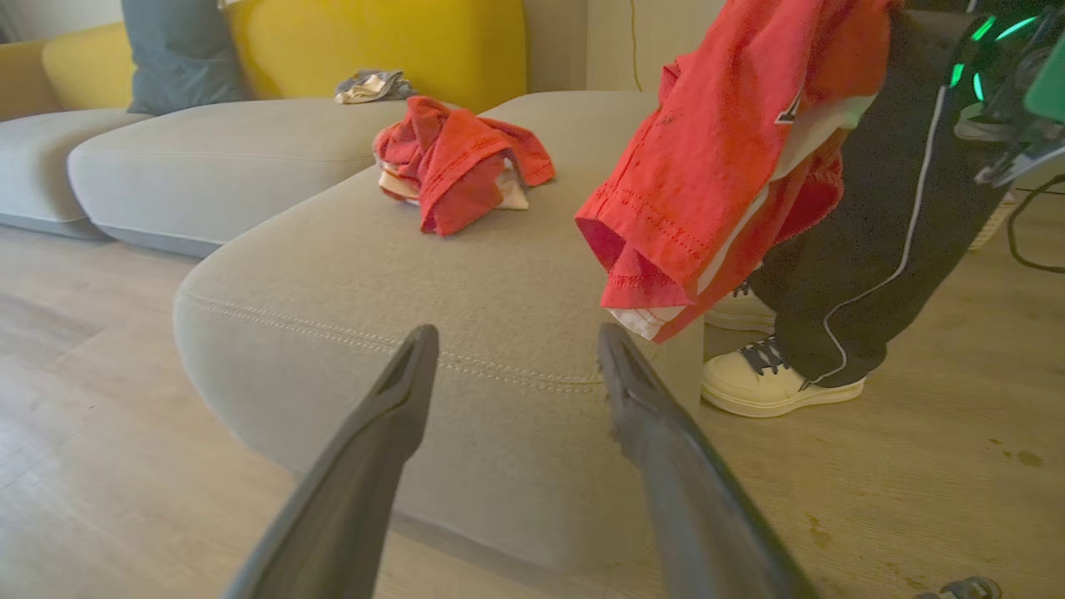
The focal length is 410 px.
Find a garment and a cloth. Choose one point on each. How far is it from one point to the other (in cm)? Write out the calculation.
Garment: pixel (849, 279), depth ≈ 51.3 cm
Cloth: pixel (445, 150), depth ≈ 37.1 cm
Offset in the image plane ≈ 50.2 cm
Depth offset = 51.3 - 37.1 = 14.2 cm
Distance = √(offset in the image plane² + depth offset²) = √(50.2² + 14.2²) = 52.2 cm
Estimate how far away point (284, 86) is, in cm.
129.5
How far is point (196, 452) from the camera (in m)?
0.626
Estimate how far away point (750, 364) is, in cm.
66.2
